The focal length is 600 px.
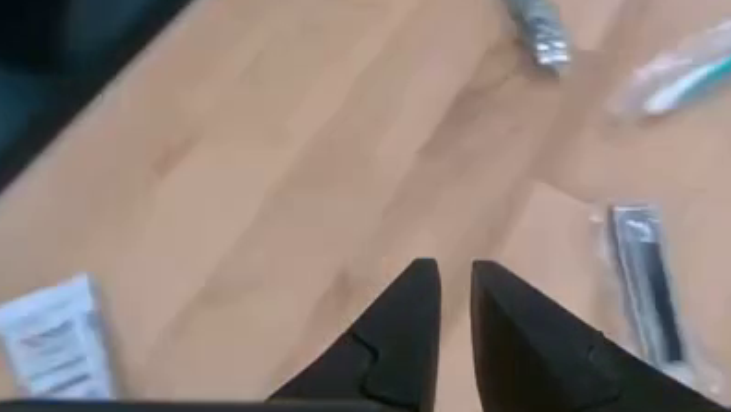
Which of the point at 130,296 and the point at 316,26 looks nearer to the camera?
the point at 130,296

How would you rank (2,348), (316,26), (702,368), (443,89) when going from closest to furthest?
(702,368) < (2,348) < (443,89) < (316,26)

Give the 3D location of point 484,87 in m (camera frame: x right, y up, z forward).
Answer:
(0.057, 0.057, 0.281)

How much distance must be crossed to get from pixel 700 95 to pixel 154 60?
0.267m

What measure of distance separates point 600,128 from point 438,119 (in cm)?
7.5

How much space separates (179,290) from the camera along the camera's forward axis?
0.249 meters

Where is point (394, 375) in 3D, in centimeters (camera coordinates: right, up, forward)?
(0.3, -1.8, 6.4)

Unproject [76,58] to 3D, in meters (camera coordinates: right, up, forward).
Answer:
(-0.143, 0.074, 0.305)

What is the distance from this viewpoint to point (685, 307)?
0.755 feet

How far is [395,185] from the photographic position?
262mm

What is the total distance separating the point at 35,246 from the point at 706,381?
274 mm

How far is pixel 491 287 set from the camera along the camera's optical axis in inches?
3.60

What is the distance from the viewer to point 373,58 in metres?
0.293

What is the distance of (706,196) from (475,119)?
10.6 cm

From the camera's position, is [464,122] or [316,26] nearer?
[464,122]

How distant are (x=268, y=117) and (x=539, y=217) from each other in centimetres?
13.2

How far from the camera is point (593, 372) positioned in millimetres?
65

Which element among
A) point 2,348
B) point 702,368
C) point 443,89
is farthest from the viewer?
point 443,89

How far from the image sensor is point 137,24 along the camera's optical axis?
31.1 cm

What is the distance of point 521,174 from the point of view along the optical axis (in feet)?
0.854

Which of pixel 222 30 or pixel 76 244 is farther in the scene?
pixel 222 30

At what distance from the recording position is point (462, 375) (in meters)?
0.226

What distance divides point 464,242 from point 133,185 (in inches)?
5.78
